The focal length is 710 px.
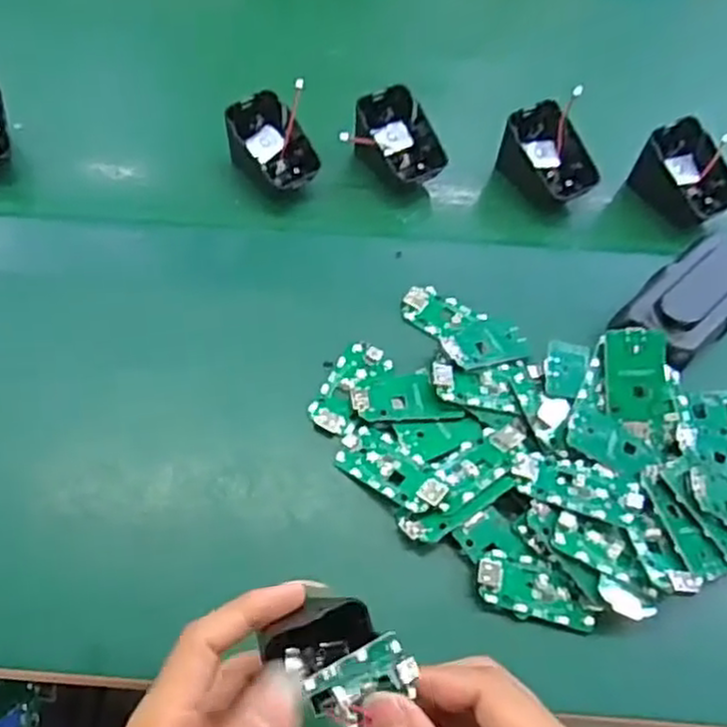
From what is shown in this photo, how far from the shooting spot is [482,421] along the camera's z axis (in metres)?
0.426

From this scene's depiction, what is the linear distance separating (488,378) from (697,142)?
250 mm

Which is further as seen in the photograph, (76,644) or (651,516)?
(651,516)

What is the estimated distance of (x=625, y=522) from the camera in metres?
0.385

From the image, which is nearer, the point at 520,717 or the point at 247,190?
the point at 520,717

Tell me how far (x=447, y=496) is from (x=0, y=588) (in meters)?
0.244

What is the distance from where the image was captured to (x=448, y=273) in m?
0.493

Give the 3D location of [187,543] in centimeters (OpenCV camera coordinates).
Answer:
(-9.3, 9.6, 35.8)

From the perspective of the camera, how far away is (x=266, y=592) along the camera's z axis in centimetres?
25.3

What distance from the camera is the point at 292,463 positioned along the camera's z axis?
1.310 ft

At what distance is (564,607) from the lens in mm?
377

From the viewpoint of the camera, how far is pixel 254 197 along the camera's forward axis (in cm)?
52.6

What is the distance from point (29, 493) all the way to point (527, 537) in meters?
0.273

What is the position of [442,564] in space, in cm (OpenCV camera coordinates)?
(4.2, 11.1, 38.8)

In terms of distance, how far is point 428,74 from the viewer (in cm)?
83.5

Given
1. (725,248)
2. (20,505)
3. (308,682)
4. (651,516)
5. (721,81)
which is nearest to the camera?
(308,682)

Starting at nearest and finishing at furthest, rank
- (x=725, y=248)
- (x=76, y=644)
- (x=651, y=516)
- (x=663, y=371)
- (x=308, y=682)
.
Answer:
(x=308, y=682), (x=76, y=644), (x=651, y=516), (x=663, y=371), (x=725, y=248)

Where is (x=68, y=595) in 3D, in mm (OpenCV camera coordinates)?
(-152, 120, 334)

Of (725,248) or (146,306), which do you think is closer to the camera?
(146,306)

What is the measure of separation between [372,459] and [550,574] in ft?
0.363

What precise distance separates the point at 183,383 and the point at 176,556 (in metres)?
0.116

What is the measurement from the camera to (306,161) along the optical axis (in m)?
0.519

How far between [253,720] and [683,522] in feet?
0.894
